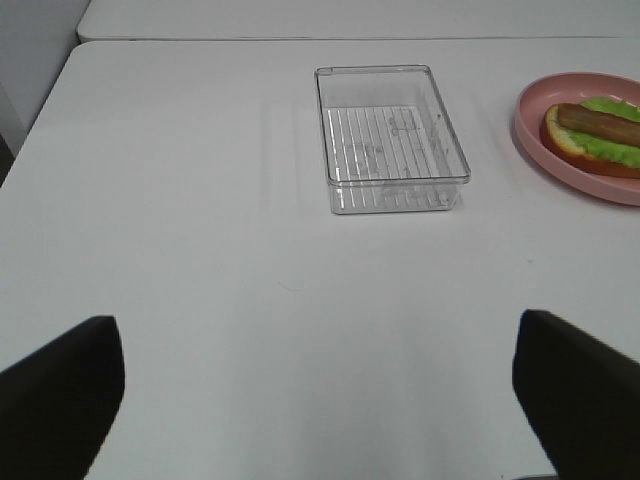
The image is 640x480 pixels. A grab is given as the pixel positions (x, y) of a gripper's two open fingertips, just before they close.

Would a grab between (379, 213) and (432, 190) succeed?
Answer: No

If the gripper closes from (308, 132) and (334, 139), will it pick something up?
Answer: Yes

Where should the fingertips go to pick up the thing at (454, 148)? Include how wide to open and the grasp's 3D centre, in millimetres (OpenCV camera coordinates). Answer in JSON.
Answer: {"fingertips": [[416, 133], [455, 125]], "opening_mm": 47, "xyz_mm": [130, -97, 542]}

